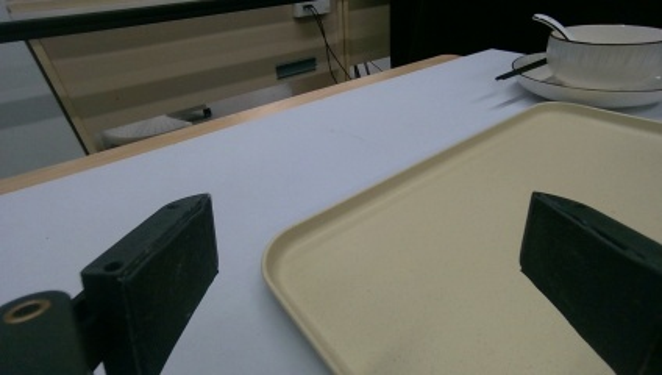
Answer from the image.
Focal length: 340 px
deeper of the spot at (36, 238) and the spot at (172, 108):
spot at (172, 108)
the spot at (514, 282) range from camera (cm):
19.0
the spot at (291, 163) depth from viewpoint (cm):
32.5
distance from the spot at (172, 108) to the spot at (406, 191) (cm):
125.1
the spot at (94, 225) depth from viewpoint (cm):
26.3
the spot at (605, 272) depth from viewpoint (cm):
6.9
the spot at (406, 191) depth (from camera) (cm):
26.9
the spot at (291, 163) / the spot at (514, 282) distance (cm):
21.0
